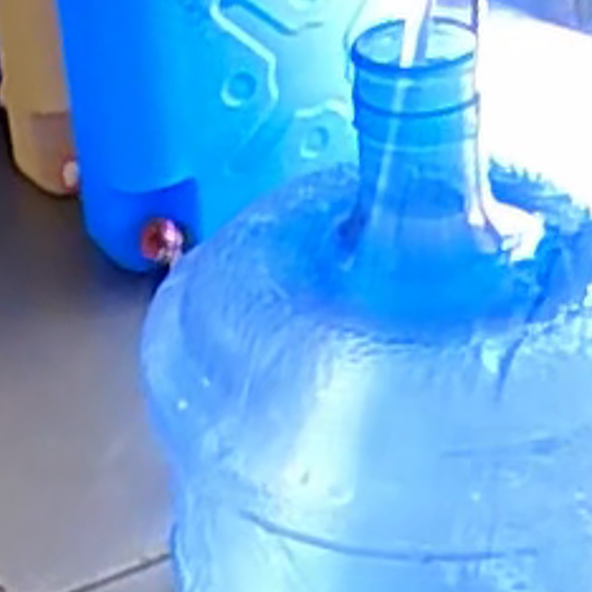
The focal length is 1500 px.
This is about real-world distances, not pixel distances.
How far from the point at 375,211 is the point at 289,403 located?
90mm

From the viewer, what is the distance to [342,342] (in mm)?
605

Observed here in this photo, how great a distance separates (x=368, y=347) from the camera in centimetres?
60.4

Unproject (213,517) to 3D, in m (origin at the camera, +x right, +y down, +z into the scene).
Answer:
(-0.035, 0.093, 0.636)

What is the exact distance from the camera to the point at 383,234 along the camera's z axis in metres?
0.639

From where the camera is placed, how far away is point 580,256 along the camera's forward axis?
0.644 metres

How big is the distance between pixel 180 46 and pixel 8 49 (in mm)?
304

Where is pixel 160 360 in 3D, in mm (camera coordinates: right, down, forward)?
(-61, 29, 679)

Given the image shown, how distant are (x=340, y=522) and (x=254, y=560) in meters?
0.061

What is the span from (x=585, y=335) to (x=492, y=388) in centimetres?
4.5

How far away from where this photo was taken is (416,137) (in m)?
0.609

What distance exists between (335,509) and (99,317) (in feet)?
2.506

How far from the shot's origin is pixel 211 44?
119.4 cm

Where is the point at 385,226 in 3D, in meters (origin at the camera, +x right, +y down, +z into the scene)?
(0.038, -0.030, 0.637)

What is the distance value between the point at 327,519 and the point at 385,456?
0.034 m

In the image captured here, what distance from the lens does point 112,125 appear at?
132.8cm

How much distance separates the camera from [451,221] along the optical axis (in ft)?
2.047

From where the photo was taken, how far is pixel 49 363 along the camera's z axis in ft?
4.252
